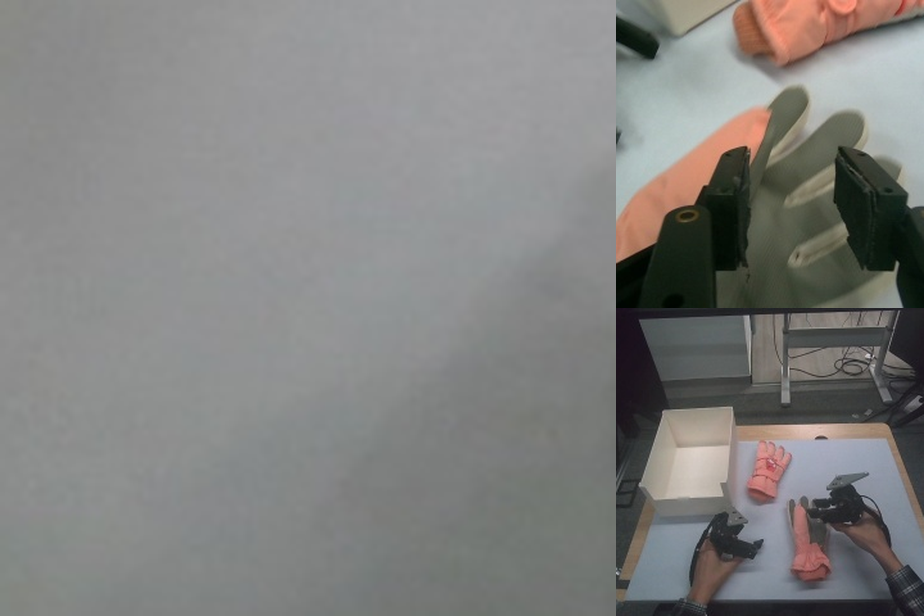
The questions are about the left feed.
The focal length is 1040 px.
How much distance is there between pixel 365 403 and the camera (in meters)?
0.10

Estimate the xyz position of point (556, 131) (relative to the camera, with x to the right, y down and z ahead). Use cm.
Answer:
(2.6, -1.9, 11.6)

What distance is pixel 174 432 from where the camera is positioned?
9.7 cm

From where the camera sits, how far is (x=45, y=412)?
9.5cm

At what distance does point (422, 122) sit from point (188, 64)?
2.6 centimetres

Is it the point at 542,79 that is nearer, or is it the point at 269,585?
the point at 269,585

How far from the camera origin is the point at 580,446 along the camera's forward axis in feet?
0.34

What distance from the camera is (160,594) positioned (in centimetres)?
9.2

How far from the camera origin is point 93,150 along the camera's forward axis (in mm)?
105

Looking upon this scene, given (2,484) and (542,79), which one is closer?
(2,484)

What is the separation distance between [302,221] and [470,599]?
0.126 feet

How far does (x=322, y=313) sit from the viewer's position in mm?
104

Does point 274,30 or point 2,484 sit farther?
point 274,30

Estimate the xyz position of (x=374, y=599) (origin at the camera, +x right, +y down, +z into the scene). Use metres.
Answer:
(0.005, 0.025, 0.095)

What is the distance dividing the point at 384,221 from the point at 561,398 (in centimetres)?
2.4

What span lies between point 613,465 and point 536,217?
0.03 m

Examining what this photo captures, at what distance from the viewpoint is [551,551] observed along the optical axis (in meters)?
0.10

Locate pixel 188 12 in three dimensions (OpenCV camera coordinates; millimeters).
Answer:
(-13, -33, 113)

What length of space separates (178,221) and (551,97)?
44 millimetres

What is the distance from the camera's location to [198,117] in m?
0.11

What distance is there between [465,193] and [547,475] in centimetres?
2.9
